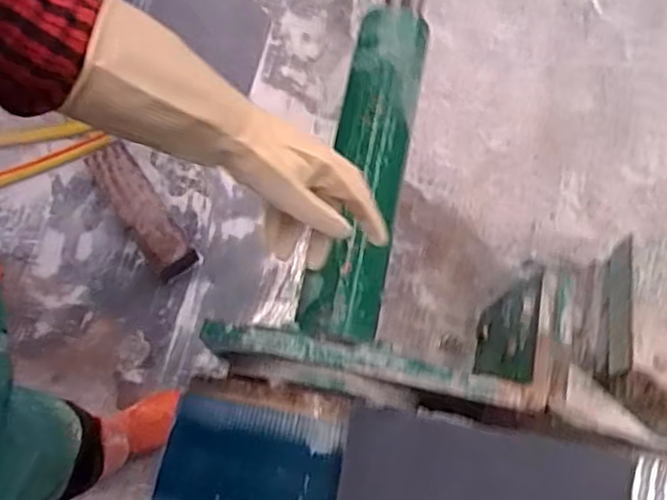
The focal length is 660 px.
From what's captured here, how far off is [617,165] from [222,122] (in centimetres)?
122.1

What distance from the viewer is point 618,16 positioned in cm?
156.9

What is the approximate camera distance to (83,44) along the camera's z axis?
408 mm

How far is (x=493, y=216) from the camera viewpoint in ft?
4.60

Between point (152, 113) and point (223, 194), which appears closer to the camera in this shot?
point (152, 113)

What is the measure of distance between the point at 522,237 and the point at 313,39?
64.0 centimetres

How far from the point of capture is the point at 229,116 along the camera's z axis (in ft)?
1.52

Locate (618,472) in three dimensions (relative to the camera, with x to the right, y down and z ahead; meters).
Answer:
(0.215, 0.168, 0.496)

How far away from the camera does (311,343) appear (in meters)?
0.59

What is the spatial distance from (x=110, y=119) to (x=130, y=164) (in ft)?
2.93

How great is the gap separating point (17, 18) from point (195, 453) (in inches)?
14.39

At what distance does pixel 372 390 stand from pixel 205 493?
0.547 ft

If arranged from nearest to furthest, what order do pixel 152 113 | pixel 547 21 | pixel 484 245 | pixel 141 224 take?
pixel 152 113 → pixel 141 224 → pixel 484 245 → pixel 547 21

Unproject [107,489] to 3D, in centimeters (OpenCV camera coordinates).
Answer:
(-42.1, 44.6, 122.5)

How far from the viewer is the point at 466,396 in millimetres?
587

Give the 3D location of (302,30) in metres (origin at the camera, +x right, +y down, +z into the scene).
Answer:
(-0.069, -0.498, 1.490)

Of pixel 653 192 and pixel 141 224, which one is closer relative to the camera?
pixel 141 224

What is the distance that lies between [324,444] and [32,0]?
377 millimetres

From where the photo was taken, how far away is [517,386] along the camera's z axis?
59.2 centimetres

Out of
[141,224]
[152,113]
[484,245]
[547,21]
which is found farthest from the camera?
[547,21]

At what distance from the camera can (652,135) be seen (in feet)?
4.86

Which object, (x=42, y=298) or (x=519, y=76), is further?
(x=519, y=76)

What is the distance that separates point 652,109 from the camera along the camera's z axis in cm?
149.9
